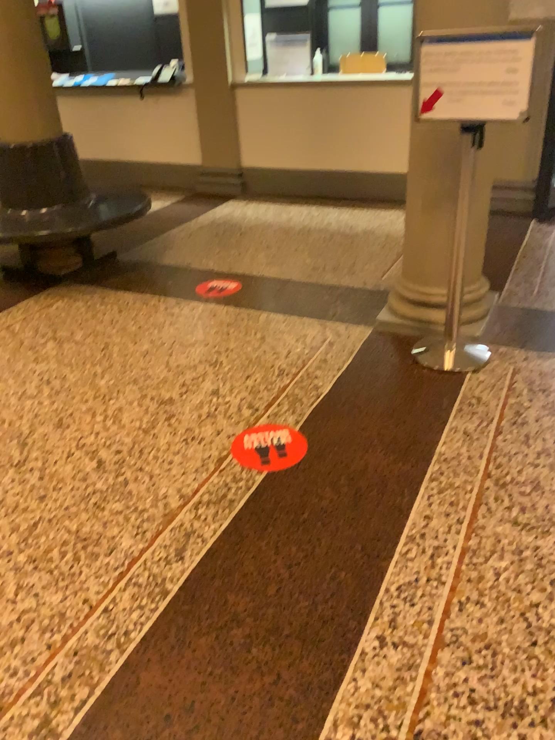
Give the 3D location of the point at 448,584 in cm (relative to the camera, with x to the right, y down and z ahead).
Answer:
(49, 64, 176)

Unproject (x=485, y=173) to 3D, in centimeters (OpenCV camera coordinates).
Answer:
(98, -88, 287)

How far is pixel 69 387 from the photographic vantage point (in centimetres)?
289

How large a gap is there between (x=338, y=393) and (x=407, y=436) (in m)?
0.43

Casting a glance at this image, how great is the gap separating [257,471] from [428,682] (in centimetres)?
97

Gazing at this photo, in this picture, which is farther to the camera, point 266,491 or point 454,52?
point 454,52

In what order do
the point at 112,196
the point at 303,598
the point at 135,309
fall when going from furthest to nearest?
the point at 112,196 > the point at 135,309 > the point at 303,598

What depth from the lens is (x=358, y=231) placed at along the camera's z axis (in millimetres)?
4840

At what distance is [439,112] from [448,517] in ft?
5.04

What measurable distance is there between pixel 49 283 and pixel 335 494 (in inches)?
112

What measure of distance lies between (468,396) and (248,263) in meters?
2.16

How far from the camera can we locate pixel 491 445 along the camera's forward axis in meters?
2.32

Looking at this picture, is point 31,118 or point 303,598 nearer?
point 303,598

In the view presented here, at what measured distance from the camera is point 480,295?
3.13m

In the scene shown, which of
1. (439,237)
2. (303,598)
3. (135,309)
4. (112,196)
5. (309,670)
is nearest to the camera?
(309,670)

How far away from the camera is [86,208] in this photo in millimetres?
4055

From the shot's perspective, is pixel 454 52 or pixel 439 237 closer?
pixel 454 52

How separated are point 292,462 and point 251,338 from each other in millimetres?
1077

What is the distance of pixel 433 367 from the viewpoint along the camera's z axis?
286 cm

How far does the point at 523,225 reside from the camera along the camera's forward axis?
4656 millimetres

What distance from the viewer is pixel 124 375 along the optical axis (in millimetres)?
2965

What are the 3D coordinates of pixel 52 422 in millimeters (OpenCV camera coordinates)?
(-962, 258, 2631)

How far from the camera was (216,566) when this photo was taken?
1872 mm
